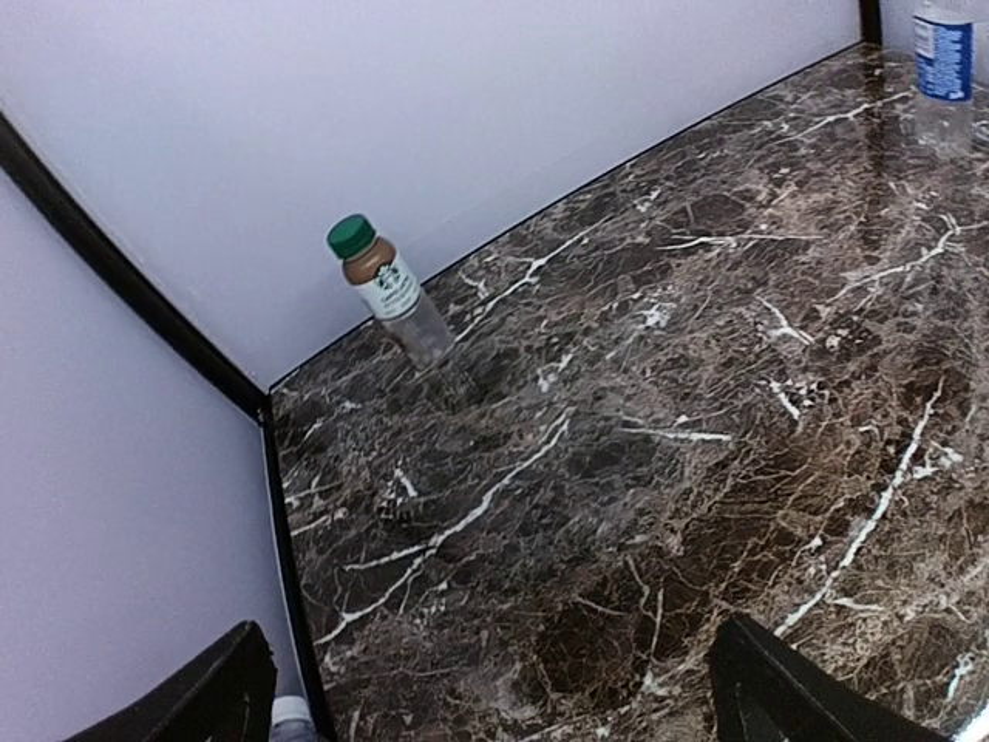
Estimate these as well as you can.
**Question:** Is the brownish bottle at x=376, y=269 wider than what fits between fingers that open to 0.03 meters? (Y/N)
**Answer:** Y

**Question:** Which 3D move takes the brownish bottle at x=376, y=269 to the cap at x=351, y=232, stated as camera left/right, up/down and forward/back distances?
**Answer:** left by 0.018 meters; up by 0.028 meters; back by 0.020 meters

